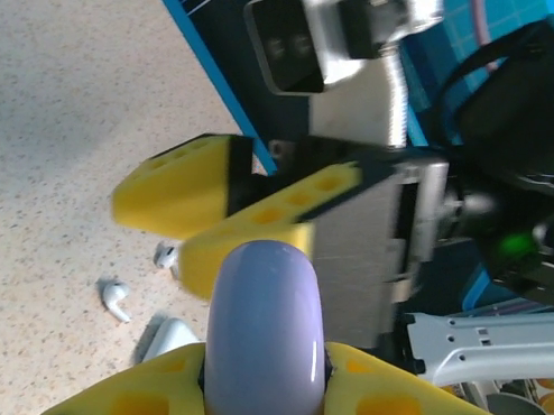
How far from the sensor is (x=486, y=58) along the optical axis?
21.9 centimetres

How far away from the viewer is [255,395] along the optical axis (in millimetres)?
64

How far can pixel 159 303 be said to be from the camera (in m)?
0.368

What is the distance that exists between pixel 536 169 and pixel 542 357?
0.268m

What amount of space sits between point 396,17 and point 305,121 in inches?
19.99

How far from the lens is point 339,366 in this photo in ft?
0.254

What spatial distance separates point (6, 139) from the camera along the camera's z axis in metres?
0.297

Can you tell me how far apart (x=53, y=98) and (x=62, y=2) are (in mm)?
114

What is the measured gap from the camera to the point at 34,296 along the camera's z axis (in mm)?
274

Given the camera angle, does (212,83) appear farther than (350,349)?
Yes

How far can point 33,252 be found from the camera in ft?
0.931

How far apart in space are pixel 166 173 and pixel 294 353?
0.146m

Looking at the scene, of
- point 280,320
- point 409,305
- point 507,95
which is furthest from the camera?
point 409,305

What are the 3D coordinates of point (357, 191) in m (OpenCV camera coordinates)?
(0.023, -0.005, 0.125)

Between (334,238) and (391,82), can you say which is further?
(391,82)

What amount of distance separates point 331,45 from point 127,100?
12.40 inches

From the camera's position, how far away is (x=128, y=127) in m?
0.417

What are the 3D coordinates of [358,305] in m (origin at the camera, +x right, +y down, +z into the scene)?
(0.024, 0.030, 0.132)

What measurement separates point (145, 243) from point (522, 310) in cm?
52.5

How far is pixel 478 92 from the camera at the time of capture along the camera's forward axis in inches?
8.34

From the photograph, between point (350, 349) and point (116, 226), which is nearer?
point (350, 349)

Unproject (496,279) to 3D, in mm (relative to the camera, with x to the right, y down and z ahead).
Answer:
(123, 41, 249)

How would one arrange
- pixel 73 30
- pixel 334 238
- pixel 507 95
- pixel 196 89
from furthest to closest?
1. pixel 196 89
2. pixel 73 30
3. pixel 507 95
4. pixel 334 238
